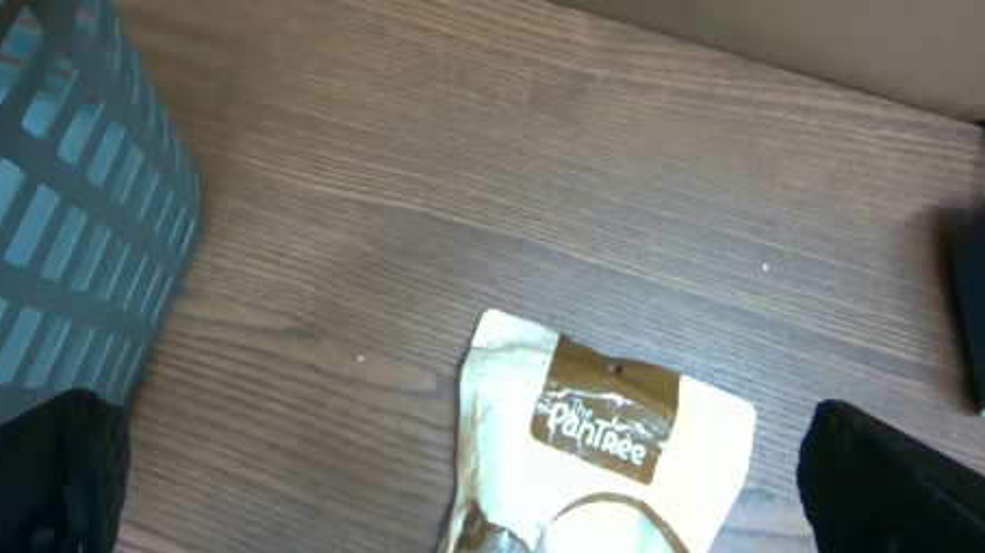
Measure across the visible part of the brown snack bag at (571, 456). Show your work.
Actual span ≈ 14.8 cm
Edge pixels: (458, 440), (742, 481)
Apparent span = √((742 - 458)² + (481 - 440)²) = 287 px
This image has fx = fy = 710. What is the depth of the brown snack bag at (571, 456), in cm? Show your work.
Distance = focal length · actual span / apparent span = 710 · 14.8 / 287 = 36.6 cm
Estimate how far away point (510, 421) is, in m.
0.359
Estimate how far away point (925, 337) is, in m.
0.401
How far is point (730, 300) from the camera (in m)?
0.407
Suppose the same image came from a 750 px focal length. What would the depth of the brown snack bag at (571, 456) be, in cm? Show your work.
Distance = focal length · actual span / apparent span = 750 · 14.8 / 287 = 38.7 cm
